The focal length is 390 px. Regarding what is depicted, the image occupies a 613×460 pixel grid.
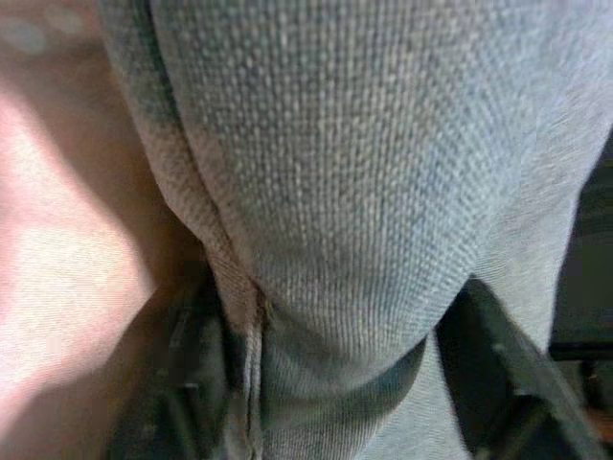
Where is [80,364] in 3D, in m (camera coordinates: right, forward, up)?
(-0.045, 0.078, -0.027)

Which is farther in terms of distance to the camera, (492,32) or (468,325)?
(468,325)

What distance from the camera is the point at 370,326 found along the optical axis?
0.218 ft

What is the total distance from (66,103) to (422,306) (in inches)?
2.91

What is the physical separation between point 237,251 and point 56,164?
38 mm

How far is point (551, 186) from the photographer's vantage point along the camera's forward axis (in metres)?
0.106

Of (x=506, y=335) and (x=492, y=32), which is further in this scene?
(x=506, y=335)

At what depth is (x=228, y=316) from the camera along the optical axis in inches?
3.06

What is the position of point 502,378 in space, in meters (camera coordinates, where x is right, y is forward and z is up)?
(0.034, 0.068, -0.026)

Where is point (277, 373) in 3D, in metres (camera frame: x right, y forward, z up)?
(-0.006, 0.083, -0.031)

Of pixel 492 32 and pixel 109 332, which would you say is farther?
pixel 109 332

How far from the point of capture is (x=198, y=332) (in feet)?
0.234

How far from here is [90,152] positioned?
7.4cm

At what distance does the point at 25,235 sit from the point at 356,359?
6.5cm

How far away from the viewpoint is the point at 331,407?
0.292ft

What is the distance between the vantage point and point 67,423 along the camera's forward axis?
0.075 meters

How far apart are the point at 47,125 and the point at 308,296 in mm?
56

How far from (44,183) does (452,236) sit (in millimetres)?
71

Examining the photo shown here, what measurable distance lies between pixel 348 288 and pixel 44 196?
5.7 centimetres

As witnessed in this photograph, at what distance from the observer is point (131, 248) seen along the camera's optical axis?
0.082 meters

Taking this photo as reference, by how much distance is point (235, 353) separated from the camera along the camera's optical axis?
82 millimetres
